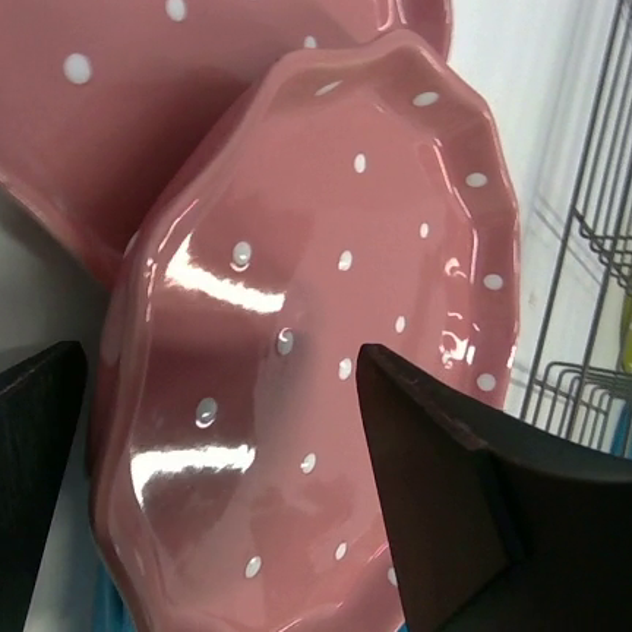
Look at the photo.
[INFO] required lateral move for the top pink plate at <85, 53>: Left.
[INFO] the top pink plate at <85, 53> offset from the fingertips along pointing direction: 4.5 centimeters.
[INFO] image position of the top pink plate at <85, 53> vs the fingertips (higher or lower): Higher.
